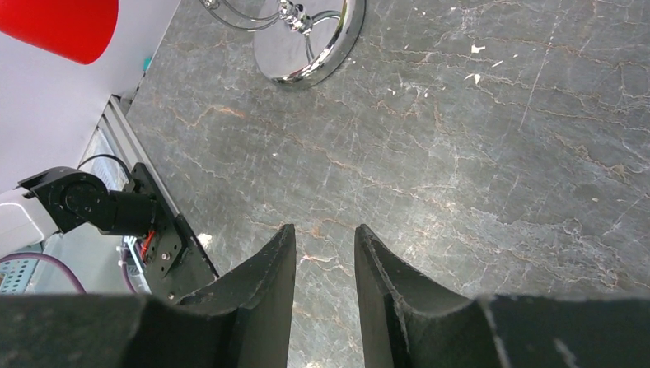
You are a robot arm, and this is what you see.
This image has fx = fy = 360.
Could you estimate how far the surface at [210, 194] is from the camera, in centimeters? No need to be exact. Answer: 46cm
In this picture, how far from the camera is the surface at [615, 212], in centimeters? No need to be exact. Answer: 22cm
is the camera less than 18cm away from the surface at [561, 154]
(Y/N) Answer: N
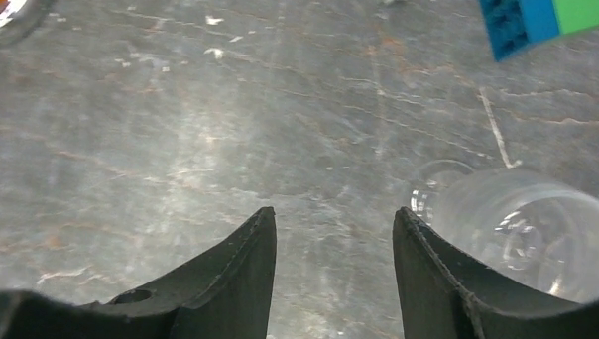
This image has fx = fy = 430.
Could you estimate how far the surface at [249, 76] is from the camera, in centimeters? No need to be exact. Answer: 33cm
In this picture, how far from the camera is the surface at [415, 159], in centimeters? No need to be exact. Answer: 32cm
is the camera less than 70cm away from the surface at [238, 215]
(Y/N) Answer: Y
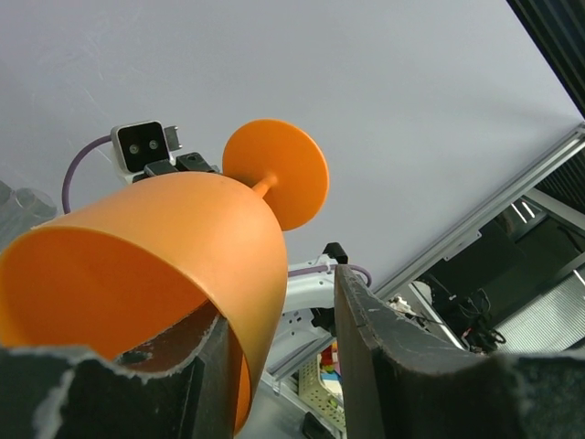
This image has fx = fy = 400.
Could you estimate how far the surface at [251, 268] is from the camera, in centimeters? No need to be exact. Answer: 13cm
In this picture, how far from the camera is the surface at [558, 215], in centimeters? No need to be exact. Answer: 425cm
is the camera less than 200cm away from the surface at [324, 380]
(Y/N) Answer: Y
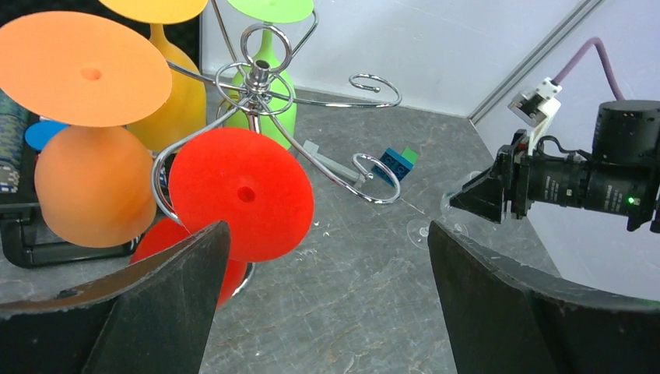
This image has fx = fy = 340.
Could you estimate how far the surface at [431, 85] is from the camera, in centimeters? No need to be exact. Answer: 92cm
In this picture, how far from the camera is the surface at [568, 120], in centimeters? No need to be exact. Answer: 83cm
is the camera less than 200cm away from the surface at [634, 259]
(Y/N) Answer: Y
